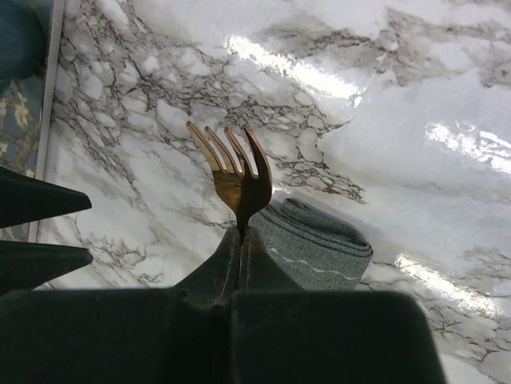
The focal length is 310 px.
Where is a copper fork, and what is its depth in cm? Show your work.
Position in the image: (243, 190)
Edges: (215, 183), (266, 160)
Size in the image = sqrt((266 - 215)^2 + (183 - 160)^2) = 56 px
Actual size ≈ 2.3 cm
Distance from the camera = focal length * actual size / size in the image = 310 * 2.3 / 56 = 12.7 cm
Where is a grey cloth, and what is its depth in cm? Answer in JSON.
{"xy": [318, 248], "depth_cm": 21.2}
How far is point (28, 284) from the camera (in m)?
0.175
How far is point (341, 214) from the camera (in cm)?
23.3
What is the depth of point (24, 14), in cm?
26.5
